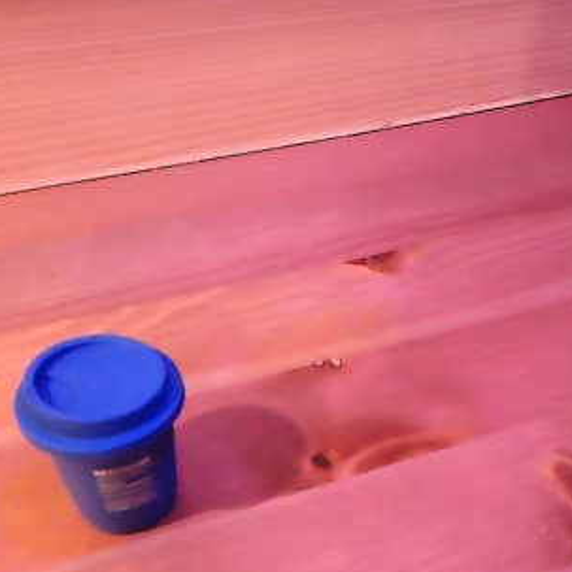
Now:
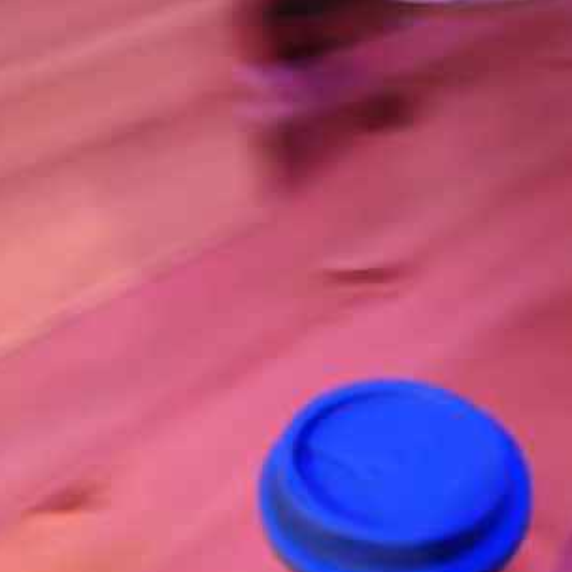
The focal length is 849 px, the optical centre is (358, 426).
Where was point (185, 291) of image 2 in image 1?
[512, 133]
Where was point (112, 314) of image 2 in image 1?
[438, 134]
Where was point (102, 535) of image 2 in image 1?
[401, 296]
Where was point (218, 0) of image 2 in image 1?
out of view
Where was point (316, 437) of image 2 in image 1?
moved
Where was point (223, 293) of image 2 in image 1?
[549, 142]
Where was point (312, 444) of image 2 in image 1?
moved
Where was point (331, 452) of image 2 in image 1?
moved
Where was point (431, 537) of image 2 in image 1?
moved
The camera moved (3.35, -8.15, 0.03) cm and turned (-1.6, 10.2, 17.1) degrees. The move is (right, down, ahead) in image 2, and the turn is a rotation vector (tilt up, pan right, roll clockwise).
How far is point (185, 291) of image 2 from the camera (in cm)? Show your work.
Match in image 1: (512, 133)
Lens distortion: small
Without the rotation = (512, 133) rotated by (1.6, -10.2, -17.1) degrees = (266, 99)
Parallax in y = 99 - 291 = -192 px
Pixels from centre = 99 - 426 = -327 px
Depth = (focal length * move down - pixels from centre * move ahead) / parallax = (849 * (-8.15) - (-327) * 0.03) / (-192) = (-6919.35 - (-9.81)) / (-192) = -6909.54 / (-192) = 36.0 cm
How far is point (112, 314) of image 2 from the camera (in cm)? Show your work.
Match in image 1: (438, 134)
Lens distortion: small
Without the rotation = (438, 134) rotated by (1.6, -10.2, -17.1) degrees = (194, 117)
Parallax in y = 117 - 314 = -197 px
Pixels from centre = 117 - 426 = -309 px
Depth = (focal length * move down - pixels from centre * move ahead) / parallax = (849 * (-8.15) - (-309) * 0.03) / (-197) = (-6919.35 - (-9.27)) / (-197) = -6910.08 / (-197) = 35.1 cm
